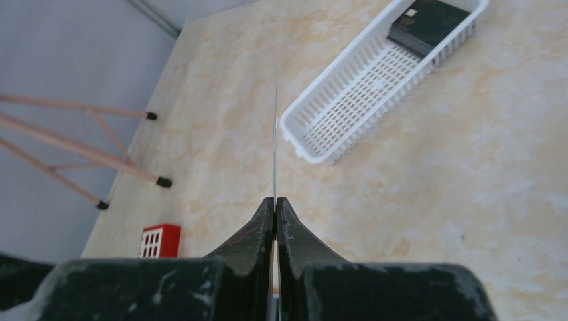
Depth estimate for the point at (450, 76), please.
About 34.2 cm
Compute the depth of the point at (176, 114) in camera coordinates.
About 65.1 cm
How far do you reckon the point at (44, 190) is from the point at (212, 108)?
About 43.4 cm
